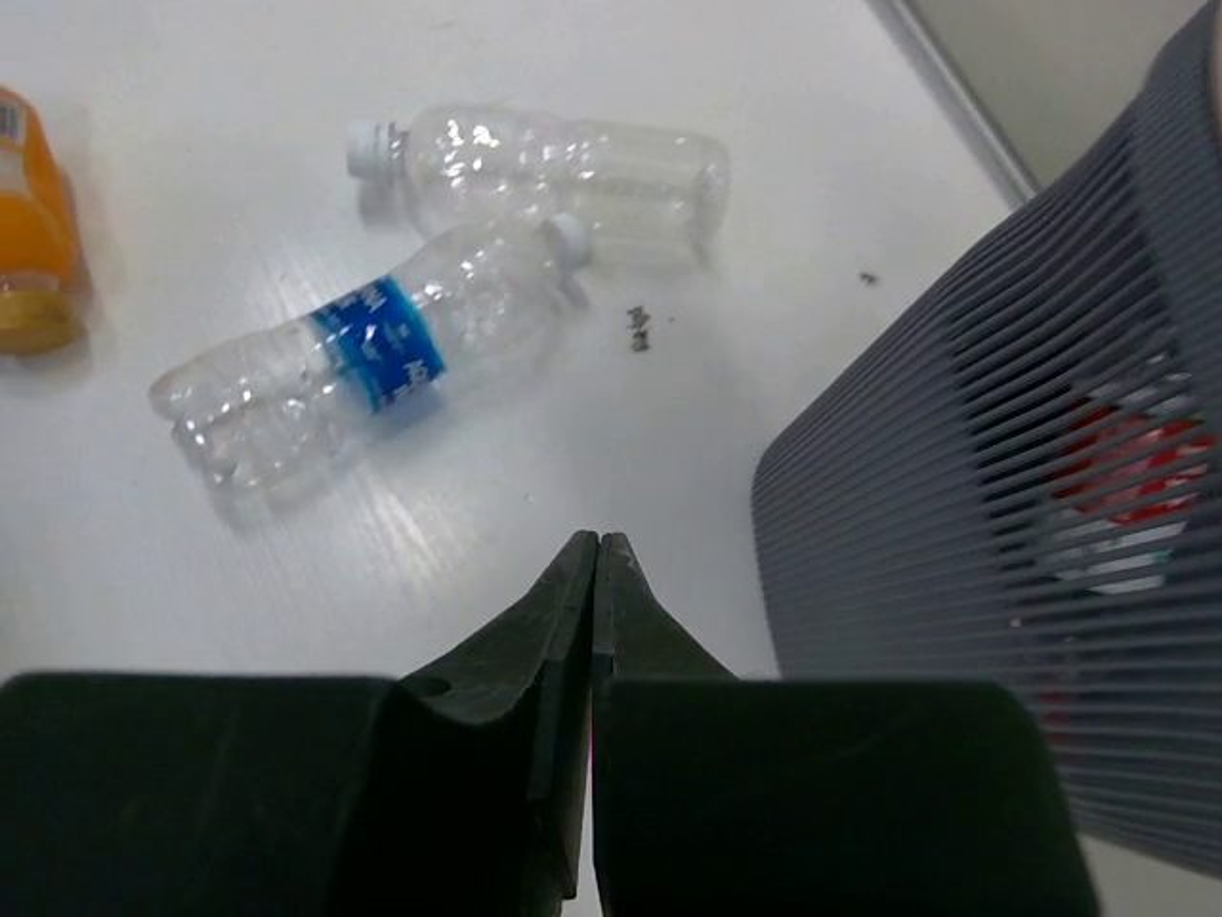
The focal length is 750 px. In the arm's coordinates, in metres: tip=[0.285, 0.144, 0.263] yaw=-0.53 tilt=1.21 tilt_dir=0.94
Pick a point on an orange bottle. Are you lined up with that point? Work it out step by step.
Orange bottle: pixel (35, 220)
Going straight down, the gripper lands at: (494, 644)
Gap right in the image ≈ -0.224 m
Gap up in the image ≈ 0.179 m
Image right, in the arm's axes = (cos(yaw), sin(yaw)) = (cos(-0.53), sin(-0.53)) = (0.863, -0.506)
Image up, in the arm's axes = (-sin(yaw), cos(yaw)) = (0.506, 0.863)
Move = gap right * image right + gap up * image up = -0.224 * (0.863, -0.506) + 0.179 * (0.506, 0.863) = (-0.103, 0.268) m
New position = tip + move = (0.285, 0.144) + (-0.103, 0.268) = (0.182, 0.412) m
Length of the move = sqrt((-0.103)^2 + 0.268^2) = 0.287 m
Lined up (within 0.02 m)? 0.287 >= 0.02, so no
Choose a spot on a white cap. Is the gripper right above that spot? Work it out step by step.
White cap: pixel (566, 234)
Going straight down, the gripper lands at: (494, 644)
Gap right in the image ≈ 0.020 m
Gap up in the image ≈ 0.210 m
Image right, in the arm's axes = (cos(yaw), sin(yaw)) = (cos(-0.53), sin(-0.53)) = (0.863, -0.506)
Image up, in the arm's axes = (-sin(yaw), cos(yaw)) = (0.506, 0.863)
Move = gap right * image right + gap up * image up = 0.020 * (0.863, -0.506) + 0.210 * (0.506, 0.863) = (0.124, 0.171) m
New position = tip + move = (0.285, 0.144) + (0.124, 0.171) = (0.409, 0.315) m
Length of the move = sqrt(0.124^2 + 0.171^2) = 0.211 m
Lined up (within 0.02 m)? 0.211 >= 0.02, so no
